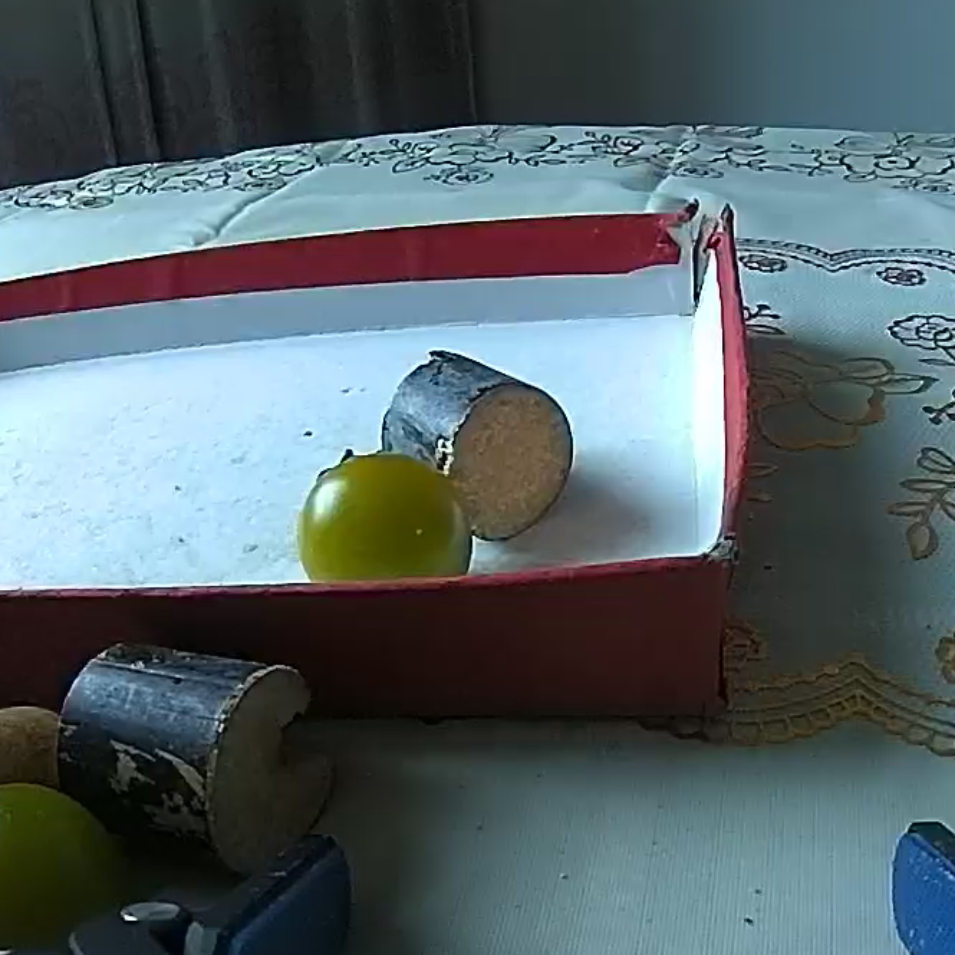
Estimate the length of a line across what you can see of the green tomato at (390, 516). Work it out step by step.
Physical span ≈ 3.2 cm
Endpoints: (299, 520), (463, 513)
Span in pixels = √((463 - 299)² + (520 - 513)²) = 164 px
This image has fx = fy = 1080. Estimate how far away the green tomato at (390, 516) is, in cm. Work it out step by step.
Depth = focal length · physical span / span in pixels = 1080 · 3.2 / 164 = 21.1 cm
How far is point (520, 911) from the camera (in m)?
0.16
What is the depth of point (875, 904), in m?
0.16
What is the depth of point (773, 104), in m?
1.10
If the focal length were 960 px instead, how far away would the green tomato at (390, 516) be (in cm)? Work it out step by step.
Depth = focal length · physical span / span in pixels = 960 · 3.2 / 164 = 18.7 cm
